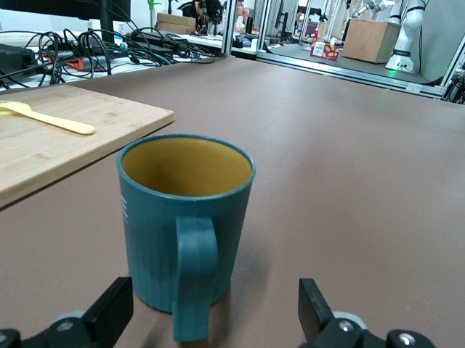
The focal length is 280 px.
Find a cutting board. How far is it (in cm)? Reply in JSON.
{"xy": [65, 142], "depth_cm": 33.2}
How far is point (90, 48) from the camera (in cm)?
78.7
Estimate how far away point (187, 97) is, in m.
0.637
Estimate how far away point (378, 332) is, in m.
0.191
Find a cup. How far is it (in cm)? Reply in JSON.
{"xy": [185, 229], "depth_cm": 13.0}
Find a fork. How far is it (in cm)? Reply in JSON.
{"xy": [48, 118], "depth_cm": 37.0}
